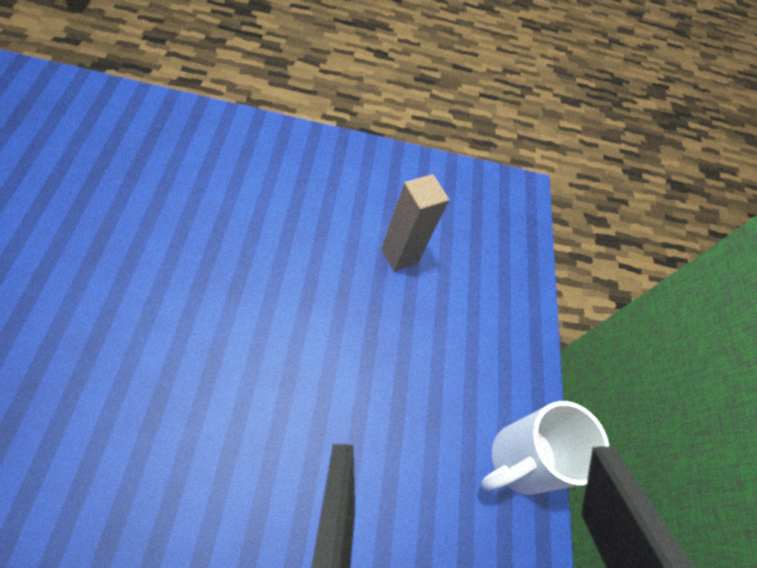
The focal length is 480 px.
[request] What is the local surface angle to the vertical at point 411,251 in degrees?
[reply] 0
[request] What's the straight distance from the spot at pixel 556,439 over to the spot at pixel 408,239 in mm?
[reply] 242
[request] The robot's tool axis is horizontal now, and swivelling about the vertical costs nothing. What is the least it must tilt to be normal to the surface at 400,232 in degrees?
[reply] 0
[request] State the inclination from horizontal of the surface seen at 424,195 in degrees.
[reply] 0
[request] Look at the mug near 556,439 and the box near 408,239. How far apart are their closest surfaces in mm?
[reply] 200
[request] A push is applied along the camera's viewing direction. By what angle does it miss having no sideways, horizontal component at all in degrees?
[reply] 30
